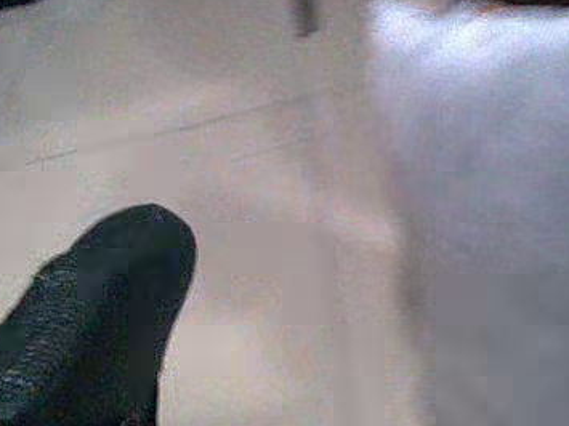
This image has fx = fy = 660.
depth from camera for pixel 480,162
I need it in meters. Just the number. 0.431
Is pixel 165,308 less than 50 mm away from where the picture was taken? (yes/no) No.
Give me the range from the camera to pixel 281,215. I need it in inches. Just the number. 35.8
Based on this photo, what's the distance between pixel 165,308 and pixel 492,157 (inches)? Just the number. 14.5
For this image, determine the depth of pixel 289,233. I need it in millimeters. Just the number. 883
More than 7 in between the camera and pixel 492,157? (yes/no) Yes.
